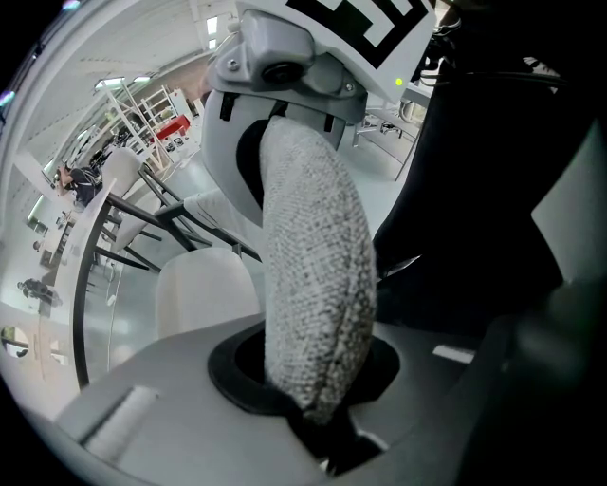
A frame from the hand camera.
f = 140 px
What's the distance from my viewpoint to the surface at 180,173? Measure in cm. About 163.0 centimeters
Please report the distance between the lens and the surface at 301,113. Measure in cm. About 9.4 centimeters
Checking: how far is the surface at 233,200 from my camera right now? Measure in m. About 0.107 meters
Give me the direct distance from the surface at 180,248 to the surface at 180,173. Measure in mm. About 1396 millimeters
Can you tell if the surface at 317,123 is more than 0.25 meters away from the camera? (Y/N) N
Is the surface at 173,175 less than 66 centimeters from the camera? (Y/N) N
